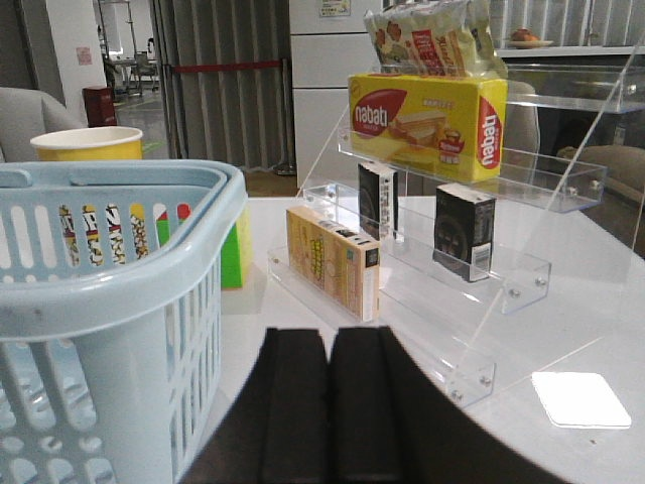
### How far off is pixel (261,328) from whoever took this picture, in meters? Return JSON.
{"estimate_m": 0.50}

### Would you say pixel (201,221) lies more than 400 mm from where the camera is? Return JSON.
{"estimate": false}

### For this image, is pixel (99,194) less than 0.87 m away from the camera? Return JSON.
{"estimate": true}

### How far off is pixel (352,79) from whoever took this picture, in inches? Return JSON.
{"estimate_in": 22}

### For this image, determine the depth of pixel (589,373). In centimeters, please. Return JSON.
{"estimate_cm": 42}

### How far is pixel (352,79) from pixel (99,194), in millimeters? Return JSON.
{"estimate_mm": 309}

